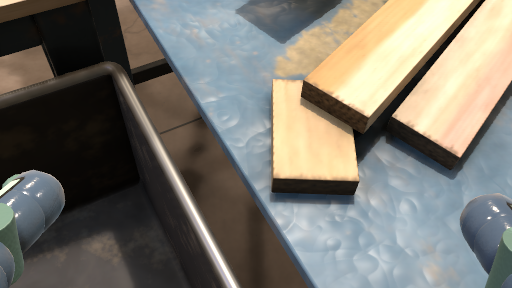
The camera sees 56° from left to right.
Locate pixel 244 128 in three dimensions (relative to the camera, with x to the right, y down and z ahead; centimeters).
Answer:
(-0.8, -1.0, 31.9)

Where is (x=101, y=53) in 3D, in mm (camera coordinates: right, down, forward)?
(-157, -92, 493)

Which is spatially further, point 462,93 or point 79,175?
point 79,175

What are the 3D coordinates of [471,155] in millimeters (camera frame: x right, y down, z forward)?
(139, 7, 312)

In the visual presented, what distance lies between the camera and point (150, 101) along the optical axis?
139.2 cm

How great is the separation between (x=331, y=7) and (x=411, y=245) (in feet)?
0.701

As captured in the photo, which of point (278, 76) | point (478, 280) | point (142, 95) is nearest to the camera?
point (478, 280)

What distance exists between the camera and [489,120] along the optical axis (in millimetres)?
331

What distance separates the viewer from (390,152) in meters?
0.311

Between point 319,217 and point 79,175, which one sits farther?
point 79,175

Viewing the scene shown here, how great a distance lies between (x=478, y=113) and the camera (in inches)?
12.20

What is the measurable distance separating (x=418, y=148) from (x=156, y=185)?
249 millimetres

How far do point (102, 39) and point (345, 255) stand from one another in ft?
2.570

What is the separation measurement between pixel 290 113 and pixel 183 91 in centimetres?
114.6

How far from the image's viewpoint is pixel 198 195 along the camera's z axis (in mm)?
1210

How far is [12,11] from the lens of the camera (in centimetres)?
36.6

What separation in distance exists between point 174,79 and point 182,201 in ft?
3.703

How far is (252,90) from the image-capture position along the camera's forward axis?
0.340m

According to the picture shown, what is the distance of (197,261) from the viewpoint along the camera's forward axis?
0.395 metres

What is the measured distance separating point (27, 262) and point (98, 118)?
18.4cm

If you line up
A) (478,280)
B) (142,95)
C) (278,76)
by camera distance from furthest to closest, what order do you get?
1. (142,95)
2. (278,76)
3. (478,280)

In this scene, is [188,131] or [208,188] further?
[188,131]

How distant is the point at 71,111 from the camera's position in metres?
0.459
